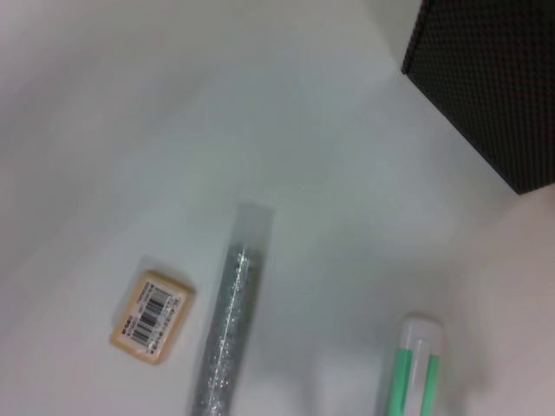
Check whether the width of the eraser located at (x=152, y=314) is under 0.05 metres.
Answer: yes
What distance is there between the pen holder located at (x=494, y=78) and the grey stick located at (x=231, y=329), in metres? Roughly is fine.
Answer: 0.13 metres
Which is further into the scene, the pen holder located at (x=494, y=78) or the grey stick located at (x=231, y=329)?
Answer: the grey stick
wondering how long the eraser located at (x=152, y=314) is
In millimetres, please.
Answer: 34 millimetres
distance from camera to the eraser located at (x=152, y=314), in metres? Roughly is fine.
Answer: 0.21 metres
